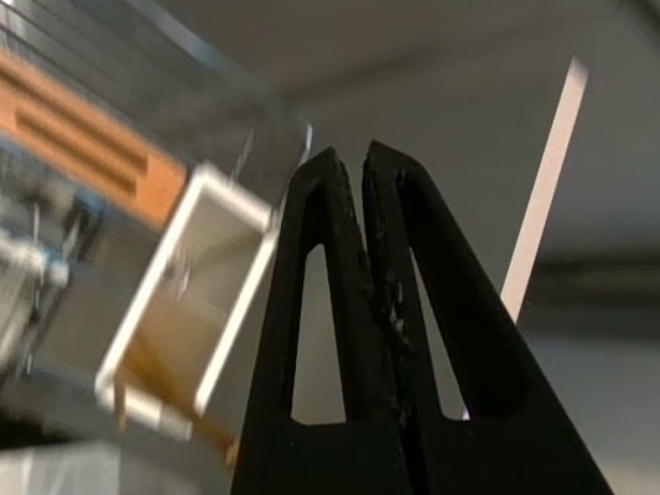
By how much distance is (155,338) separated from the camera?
1.787 ft

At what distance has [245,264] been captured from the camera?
0.57m

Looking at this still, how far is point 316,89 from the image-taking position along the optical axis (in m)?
0.73

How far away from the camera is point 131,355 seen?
0.53 metres

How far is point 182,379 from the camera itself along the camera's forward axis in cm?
53.6

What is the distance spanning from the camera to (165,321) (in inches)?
21.67

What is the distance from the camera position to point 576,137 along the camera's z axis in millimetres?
684
